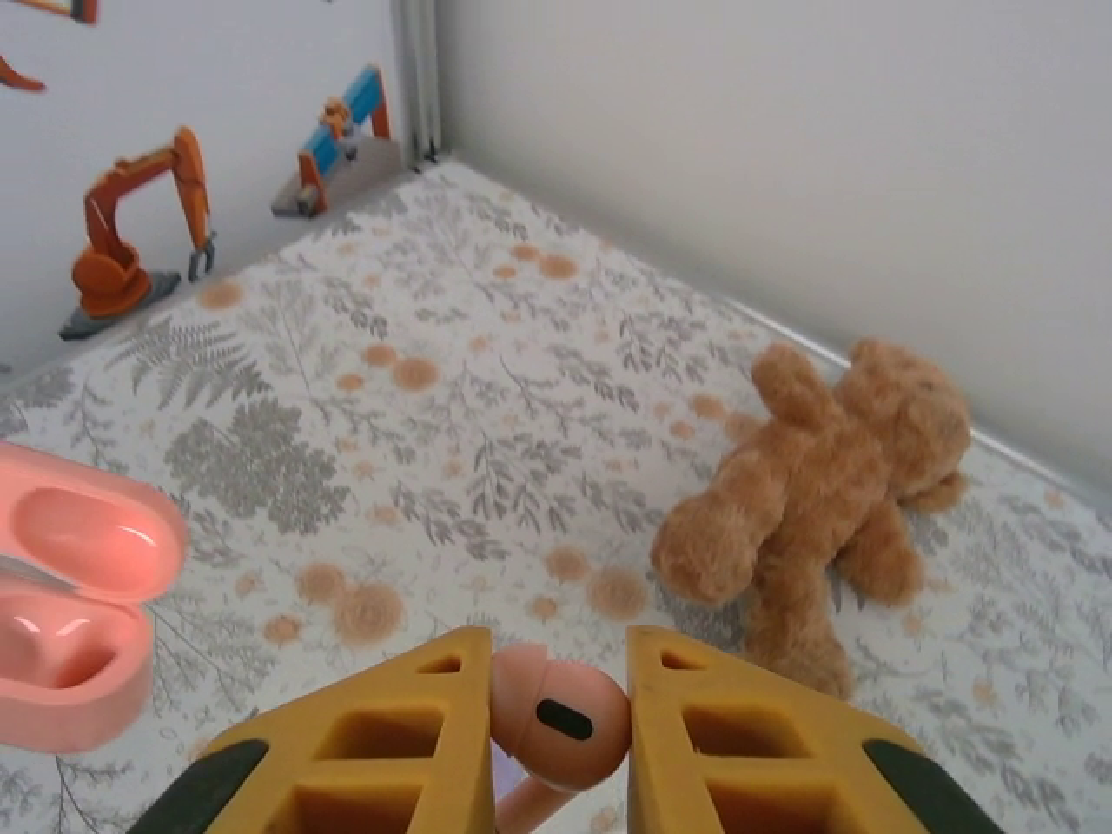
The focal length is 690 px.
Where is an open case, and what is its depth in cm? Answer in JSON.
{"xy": [66, 622], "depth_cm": 12.4}
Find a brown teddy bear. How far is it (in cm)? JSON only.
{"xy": [822, 496], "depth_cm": 46.4}
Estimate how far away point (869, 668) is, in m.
0.47
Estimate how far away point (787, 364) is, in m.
0.46
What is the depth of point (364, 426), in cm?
56.6
